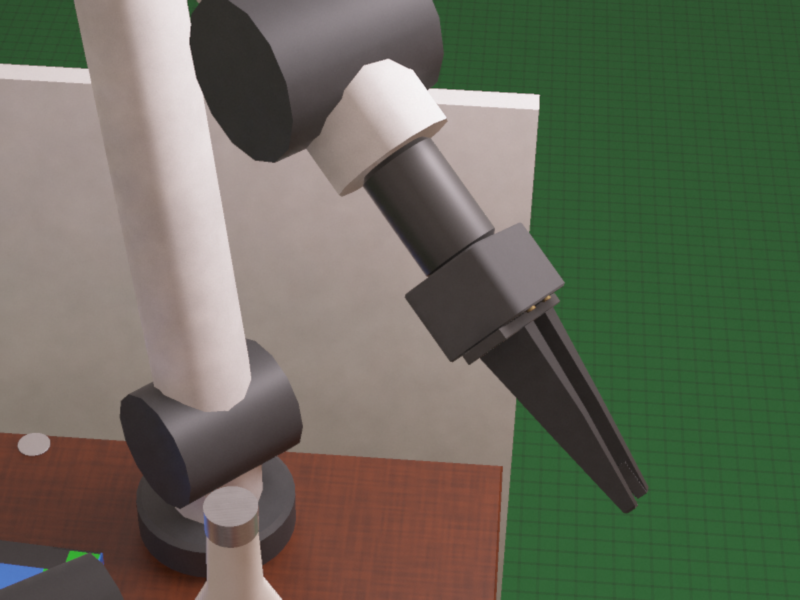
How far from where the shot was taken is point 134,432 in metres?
1.346

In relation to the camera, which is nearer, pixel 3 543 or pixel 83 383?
pixel 3 543

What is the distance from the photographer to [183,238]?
1236 mm

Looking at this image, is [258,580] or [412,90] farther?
[258,580]

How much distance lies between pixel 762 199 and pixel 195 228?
195.0 cm

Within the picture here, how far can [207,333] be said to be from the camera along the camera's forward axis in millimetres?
1278

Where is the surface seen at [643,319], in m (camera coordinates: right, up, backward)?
(0.364, -0.029, -2.814)

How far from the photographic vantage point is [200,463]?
130.3cm

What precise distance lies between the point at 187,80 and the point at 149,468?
30.9cm

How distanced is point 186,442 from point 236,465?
0.048 metres

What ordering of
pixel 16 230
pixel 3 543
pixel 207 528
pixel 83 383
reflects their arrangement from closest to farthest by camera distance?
pixel 207 528 < pixel 3 543 < pixel 16 230 < pixel 83 383

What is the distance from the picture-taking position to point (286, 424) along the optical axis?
1341 millimetres

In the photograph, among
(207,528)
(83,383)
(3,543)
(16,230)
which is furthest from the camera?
(83,383)

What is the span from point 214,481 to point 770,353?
1.590 m

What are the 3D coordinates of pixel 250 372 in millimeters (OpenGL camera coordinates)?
(-106, -51, -1333)

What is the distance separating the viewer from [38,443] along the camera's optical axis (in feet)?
4.857

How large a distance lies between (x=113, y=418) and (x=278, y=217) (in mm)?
290

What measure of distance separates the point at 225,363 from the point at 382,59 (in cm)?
40.0

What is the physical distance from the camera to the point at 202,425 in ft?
4.275

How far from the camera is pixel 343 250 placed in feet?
5.125

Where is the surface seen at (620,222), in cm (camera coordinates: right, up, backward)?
(35.1, 12.3, -299.3)

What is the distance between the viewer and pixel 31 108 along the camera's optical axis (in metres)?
1.493

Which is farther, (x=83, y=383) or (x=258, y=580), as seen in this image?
(x=83, y=383)
